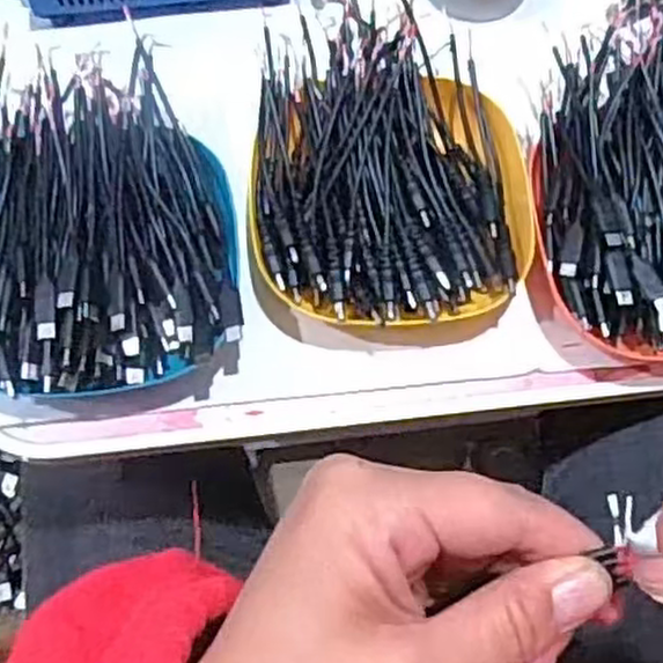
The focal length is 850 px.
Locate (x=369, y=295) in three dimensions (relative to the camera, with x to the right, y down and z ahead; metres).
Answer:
(0.018, -0.017, 0.399)

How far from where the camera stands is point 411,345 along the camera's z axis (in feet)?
1.381

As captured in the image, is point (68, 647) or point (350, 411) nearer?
point (68, 647)

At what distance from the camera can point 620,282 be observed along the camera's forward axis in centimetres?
39.1

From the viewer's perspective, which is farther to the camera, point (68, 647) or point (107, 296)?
point (107, 296)

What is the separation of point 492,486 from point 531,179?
0.797 ft

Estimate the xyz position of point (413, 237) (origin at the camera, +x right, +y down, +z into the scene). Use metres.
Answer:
(0.039, -0.045, 0.403)

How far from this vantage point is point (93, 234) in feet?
1.297

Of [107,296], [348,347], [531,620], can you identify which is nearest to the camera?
[531,620]

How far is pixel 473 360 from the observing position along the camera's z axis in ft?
1.386

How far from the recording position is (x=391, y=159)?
41.6 centimetres

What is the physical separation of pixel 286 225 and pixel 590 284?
0.483 ft

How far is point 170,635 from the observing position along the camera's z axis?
0.238 metres

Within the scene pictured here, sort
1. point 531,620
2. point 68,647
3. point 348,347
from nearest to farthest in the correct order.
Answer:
1. point 531,620
2. point 68,647
3. point 348,347

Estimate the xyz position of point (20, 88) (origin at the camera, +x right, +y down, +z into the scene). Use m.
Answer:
(-0.158, -0.124, 0.424)

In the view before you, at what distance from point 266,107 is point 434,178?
9.5 cm

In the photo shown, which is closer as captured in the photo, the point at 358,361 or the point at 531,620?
the point at 531,620

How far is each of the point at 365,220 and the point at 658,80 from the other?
0.552 ft

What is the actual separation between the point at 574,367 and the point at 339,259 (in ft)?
0.419

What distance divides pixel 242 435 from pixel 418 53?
0.212 m

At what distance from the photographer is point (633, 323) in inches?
16.07

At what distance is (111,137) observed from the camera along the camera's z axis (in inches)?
16.23

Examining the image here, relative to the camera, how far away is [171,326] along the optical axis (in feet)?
1.297
